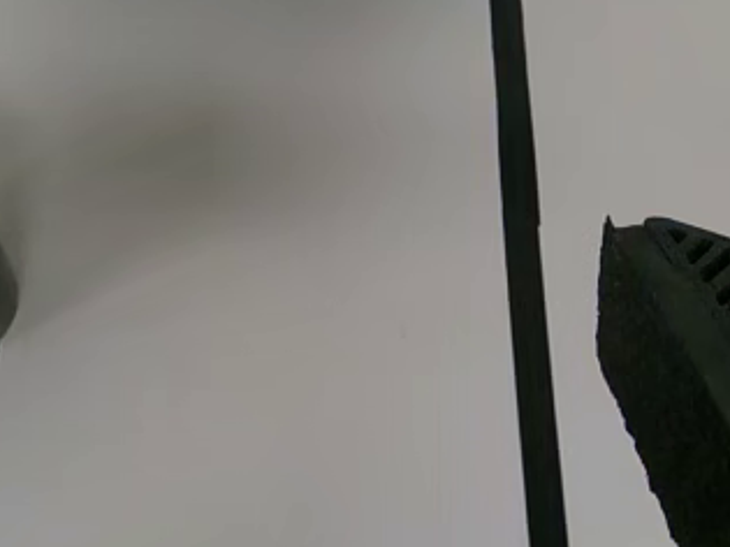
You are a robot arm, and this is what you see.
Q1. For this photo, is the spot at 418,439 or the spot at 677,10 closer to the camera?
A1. the spot at 418,439

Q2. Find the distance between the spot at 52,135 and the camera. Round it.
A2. 48 centimetres

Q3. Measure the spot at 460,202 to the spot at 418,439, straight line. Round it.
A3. 12 centimetres

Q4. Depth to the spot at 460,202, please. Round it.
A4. 47 centimetres

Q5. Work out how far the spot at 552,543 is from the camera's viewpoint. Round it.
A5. 42 centimetres

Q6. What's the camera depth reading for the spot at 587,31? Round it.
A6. 52 centimetres

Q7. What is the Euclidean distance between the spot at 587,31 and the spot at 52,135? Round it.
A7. 30 centimetres

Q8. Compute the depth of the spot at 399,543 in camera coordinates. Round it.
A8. 42 centimetres

